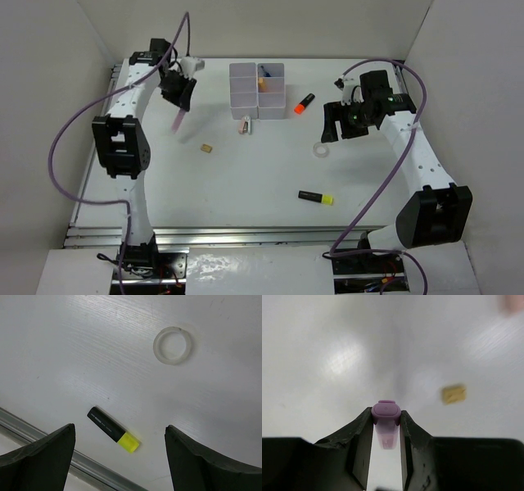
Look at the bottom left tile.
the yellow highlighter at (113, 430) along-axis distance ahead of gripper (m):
0.100
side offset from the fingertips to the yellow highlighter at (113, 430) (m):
left: 0.019
